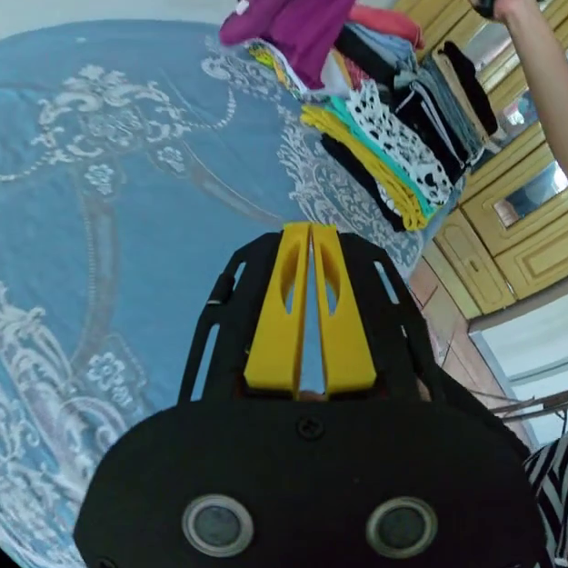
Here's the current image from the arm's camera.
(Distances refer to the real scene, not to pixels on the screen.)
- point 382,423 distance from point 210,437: 39 millimeters
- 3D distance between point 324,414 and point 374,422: 12 millimeters
